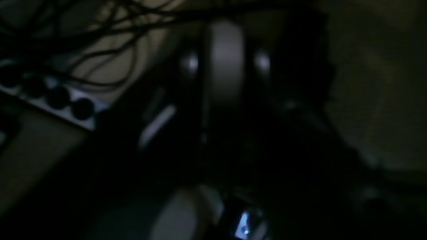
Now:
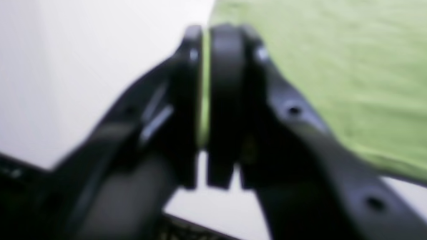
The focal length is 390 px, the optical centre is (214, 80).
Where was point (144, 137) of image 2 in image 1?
on the gripper
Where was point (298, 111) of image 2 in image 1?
on the gripper
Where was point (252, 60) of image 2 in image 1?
on the gripper
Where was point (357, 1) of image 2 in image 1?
out of view
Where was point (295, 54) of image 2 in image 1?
out of view
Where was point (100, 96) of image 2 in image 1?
out of view
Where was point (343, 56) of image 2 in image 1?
out of view
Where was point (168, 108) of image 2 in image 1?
on the gripper
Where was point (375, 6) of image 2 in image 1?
out of view
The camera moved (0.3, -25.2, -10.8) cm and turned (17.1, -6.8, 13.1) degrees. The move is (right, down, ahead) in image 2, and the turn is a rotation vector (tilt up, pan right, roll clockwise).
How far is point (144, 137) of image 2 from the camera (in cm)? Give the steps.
In image 1: it moves with the camera, so can't triangulate
Estimated depth ≈ 8.0 cm
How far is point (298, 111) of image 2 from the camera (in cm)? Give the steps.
In image 1: it moves with the camera, so can't triangulate
Estimated depth ≈ 8.6 cm
